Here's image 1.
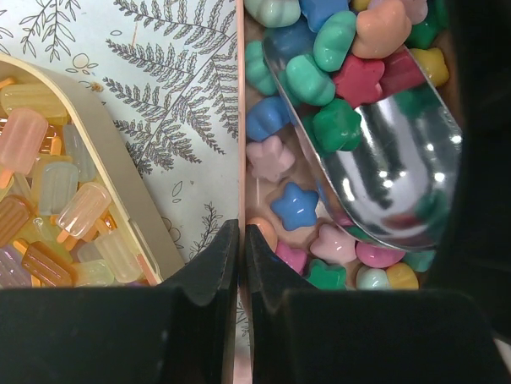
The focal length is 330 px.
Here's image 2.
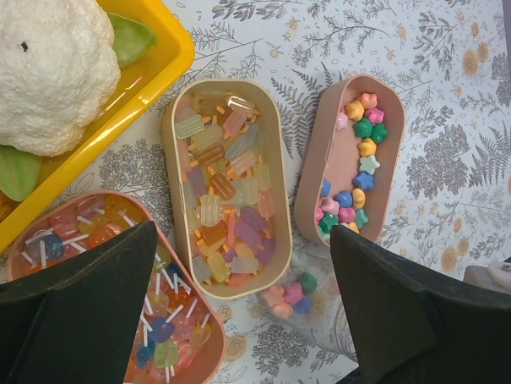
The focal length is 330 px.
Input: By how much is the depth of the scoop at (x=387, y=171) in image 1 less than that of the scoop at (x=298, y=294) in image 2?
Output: 17.9cm
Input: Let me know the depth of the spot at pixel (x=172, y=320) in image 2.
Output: 28.4cm
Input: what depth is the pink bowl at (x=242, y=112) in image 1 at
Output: 13.2cm
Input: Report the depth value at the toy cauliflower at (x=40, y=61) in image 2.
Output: 17.6cm
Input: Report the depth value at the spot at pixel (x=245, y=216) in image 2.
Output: 32.0cm
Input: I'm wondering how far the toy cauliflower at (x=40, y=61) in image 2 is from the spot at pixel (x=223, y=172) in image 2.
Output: 16.6cm
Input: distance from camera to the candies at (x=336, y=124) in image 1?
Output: 13.6cm
